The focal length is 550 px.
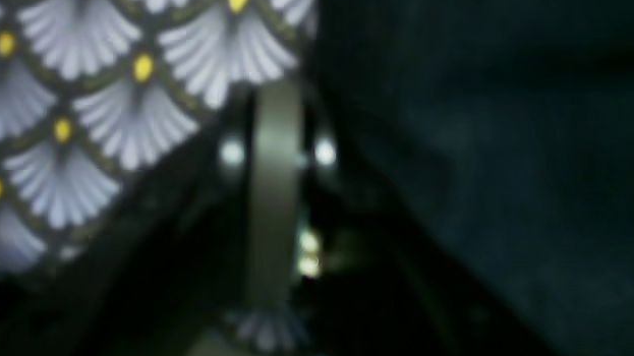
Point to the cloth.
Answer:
(617, 185)

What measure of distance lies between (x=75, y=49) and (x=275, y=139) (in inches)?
2.64

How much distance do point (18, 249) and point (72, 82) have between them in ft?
0.164

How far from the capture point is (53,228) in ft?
0.471

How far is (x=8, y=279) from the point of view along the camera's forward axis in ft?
0.495

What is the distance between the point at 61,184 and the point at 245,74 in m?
0.059

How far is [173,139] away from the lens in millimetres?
133

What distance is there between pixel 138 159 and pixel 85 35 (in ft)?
0.109

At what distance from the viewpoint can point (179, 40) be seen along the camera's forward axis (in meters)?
0.127

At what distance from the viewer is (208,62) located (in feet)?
0.417

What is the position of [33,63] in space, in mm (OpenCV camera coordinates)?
(-73, -29, 134)

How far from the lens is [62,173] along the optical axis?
14.0cm

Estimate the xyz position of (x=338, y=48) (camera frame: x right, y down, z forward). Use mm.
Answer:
(4, -28, 118)

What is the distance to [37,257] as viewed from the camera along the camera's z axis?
0.146 meters

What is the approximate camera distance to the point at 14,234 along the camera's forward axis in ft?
0.478
